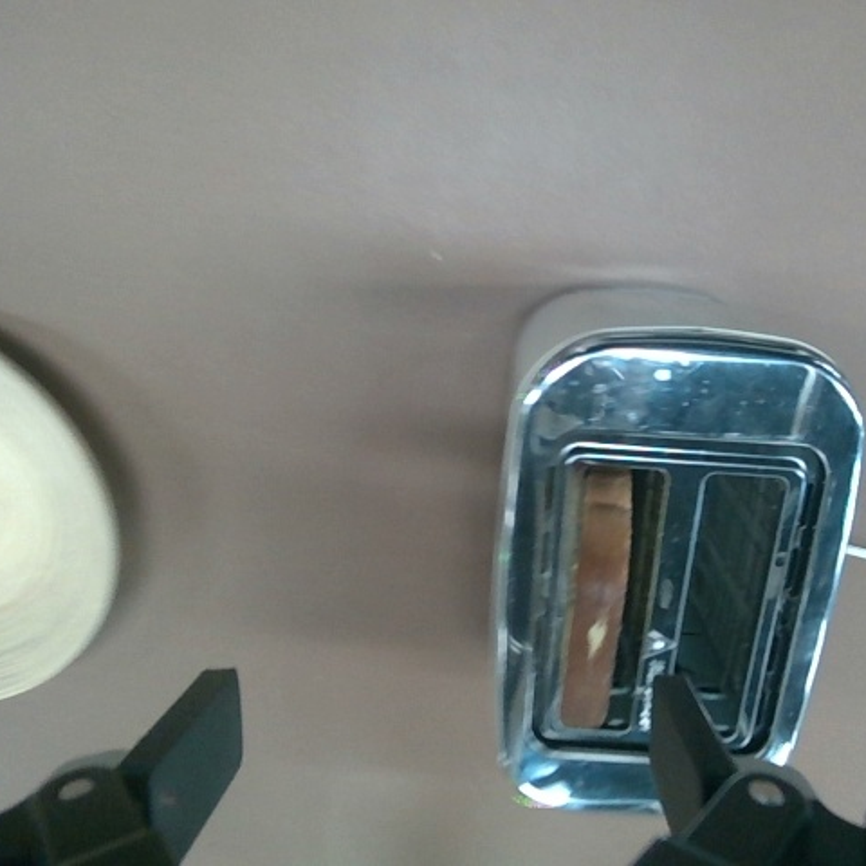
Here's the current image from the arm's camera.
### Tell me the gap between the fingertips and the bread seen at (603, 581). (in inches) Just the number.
5.7

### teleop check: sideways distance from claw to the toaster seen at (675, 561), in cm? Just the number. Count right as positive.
+9.2

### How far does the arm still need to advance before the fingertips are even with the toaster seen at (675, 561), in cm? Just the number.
15.1

